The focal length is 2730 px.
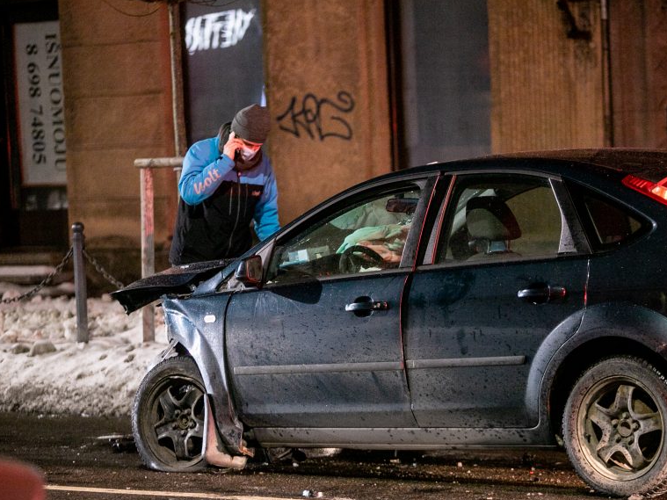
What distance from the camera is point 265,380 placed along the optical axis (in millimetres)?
13447

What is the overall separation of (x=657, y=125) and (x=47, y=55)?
9017 millimetres

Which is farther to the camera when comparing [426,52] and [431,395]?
[426,52]

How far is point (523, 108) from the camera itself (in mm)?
25875

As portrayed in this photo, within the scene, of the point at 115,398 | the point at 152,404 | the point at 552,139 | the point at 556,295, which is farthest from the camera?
the point at 552,139

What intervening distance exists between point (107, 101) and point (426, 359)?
18053 millimetres

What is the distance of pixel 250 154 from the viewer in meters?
16.7

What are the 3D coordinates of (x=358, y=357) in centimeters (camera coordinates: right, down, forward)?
(12, 50, 1273)

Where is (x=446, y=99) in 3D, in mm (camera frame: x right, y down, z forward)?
(1127, -1494, 27181)

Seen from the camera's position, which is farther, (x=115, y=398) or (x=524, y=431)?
(x=115, y=398)

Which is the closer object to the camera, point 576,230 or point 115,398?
point 576,230

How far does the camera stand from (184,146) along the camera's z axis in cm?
2335

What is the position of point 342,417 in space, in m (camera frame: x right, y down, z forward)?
(0.04, 0.80, 12.97)

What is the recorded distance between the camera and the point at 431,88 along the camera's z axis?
27.3m

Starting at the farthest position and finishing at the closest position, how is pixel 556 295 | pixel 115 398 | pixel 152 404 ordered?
pixel 115 398, pixel 152 404, pixel 556 295

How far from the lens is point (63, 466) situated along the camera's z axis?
14.8 m

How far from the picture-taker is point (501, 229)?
485 inches

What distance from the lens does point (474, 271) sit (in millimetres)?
12156

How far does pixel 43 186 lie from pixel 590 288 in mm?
21141

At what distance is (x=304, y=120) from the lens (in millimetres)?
28110

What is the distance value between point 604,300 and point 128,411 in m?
7.82

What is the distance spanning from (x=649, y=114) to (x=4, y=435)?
31.7 feet

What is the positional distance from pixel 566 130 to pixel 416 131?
99.6 inches
